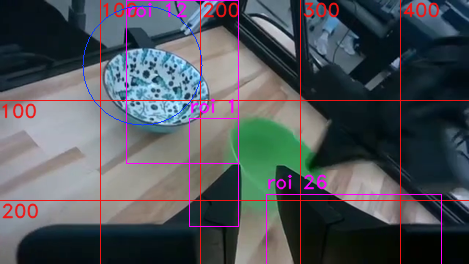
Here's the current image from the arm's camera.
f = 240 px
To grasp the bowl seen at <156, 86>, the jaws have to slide left.
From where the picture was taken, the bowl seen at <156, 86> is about 327 mm away.
